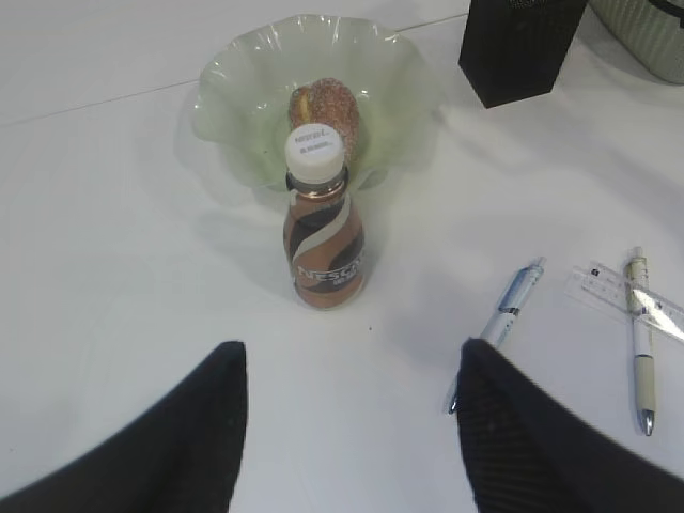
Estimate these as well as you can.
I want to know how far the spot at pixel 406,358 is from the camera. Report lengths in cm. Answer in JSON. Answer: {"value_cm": 38.6}
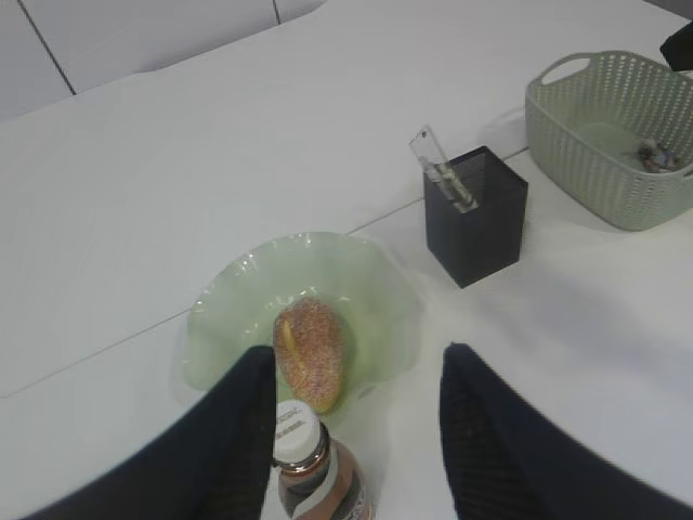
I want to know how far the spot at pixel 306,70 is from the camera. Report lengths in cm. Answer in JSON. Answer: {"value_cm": 90.5}
